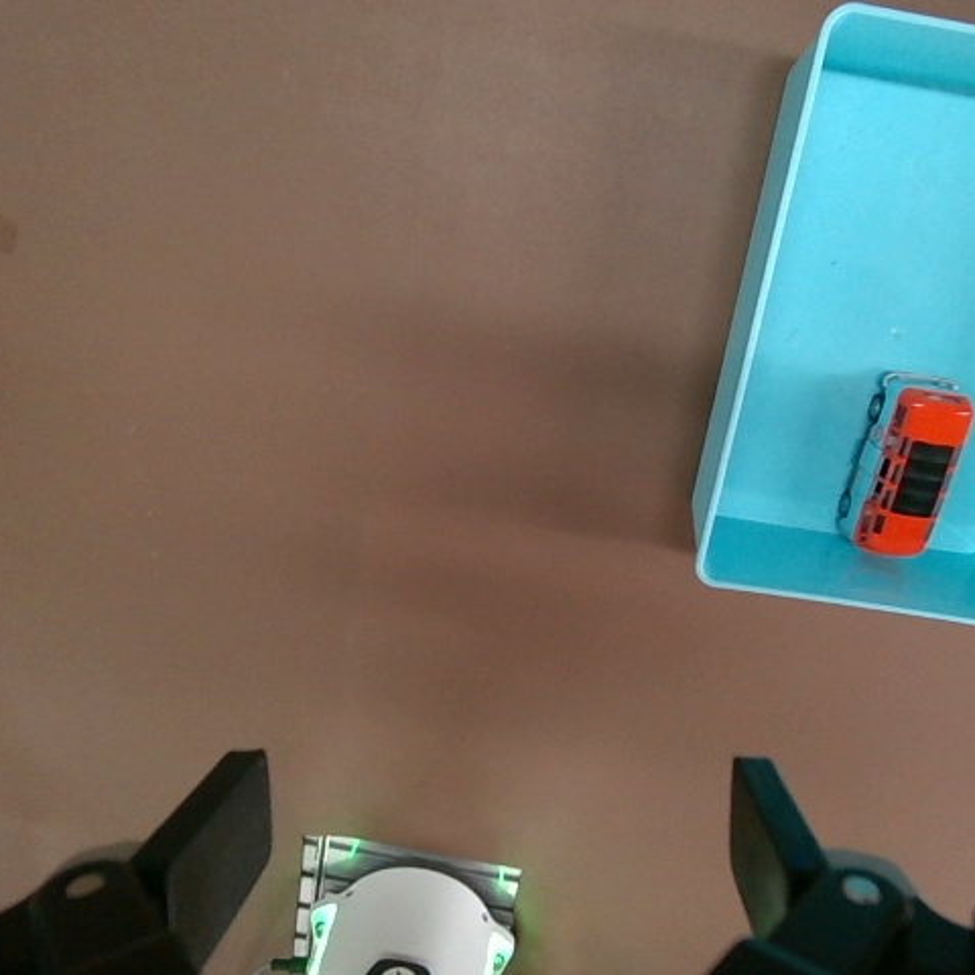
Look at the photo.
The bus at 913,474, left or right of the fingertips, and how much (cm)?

Right: 24.4 cm.

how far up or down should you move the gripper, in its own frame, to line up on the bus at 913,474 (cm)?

Up: 3.0 cm.

